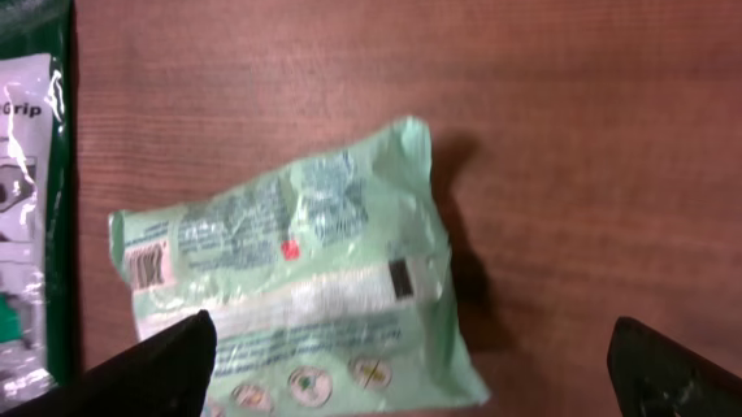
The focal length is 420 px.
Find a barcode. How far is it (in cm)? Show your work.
Location: (146, 256)
Opposite edges: (145, 246), (154, 286)
Apparent size = sqrt((154 - 145)^2 + (286 - 246)^2) = 41 px
Real size ≈ 1.4 cm
Depth = focal length * real size / apparent size = 420 * 1.4 / 41 = 14.3 cm
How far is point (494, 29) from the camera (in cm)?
12.8
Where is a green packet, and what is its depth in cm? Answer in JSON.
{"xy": [307, 255], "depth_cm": 11.9}
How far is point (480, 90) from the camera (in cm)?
12.9
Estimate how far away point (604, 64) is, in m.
0.117
